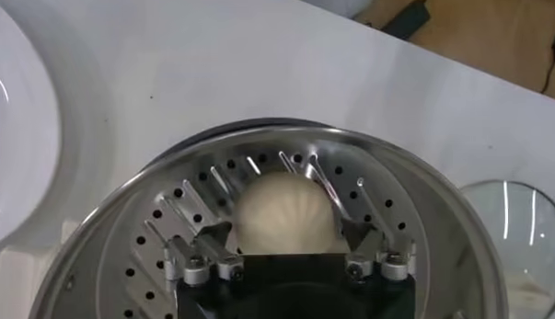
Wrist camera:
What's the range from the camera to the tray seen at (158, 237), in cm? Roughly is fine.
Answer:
23 centimeters.
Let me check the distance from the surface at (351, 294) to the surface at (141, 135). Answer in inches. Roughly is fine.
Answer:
12 inches.
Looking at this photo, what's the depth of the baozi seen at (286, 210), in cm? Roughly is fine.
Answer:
24 centimeters.
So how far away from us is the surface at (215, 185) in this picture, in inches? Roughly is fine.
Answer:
9 inches.
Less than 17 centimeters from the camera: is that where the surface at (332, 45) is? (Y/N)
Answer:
N.
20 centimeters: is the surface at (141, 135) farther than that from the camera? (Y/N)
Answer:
Y.
